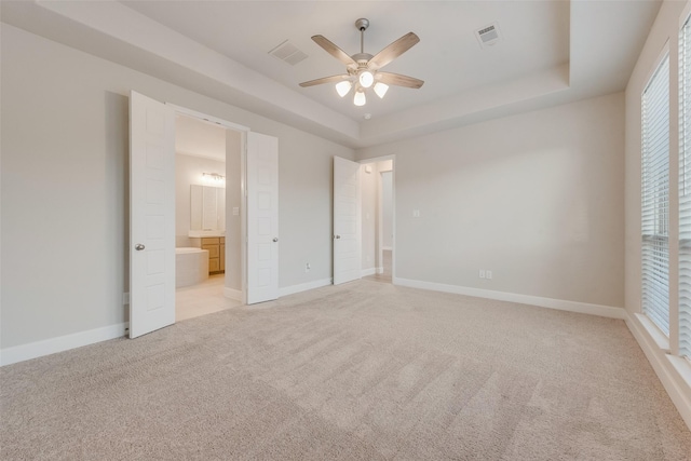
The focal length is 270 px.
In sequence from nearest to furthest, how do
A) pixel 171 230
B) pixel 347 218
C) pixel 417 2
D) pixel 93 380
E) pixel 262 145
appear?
1. pixel 93 380
2. pixel 417 2
3. pixel 171 230
4. pixel 262 145
5. pixel 347 218

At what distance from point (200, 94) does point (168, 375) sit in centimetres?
320

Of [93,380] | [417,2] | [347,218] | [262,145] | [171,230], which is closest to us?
[93,380]

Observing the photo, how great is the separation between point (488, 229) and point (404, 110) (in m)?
2.40

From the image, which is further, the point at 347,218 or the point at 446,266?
the point at 347,218

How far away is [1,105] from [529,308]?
5910 millimetres

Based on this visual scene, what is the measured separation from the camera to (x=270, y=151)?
4195 mm

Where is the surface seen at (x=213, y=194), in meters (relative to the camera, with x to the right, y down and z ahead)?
(-3.54, -0.95, 7.33)

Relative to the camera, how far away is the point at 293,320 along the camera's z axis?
328cm

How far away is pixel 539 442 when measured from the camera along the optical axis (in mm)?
1431

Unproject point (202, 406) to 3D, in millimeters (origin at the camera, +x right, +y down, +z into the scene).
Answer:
(-895, 1101, 1714)

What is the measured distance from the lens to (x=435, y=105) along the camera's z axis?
14.1 feet

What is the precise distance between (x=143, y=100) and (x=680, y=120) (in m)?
4.47

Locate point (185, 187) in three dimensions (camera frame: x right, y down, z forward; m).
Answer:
(-4.02, -1.08, 6.88)

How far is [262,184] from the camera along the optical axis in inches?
161

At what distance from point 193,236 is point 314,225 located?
3585 mm

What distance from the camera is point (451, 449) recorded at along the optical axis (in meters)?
1.38

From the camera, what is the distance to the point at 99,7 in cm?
232

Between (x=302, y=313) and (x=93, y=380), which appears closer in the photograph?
(x=93, y=380)

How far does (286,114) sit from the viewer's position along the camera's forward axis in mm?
4113

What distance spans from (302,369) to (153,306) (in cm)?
190

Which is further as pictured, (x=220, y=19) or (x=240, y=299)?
(x=240, y=299)

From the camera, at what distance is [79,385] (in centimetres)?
194
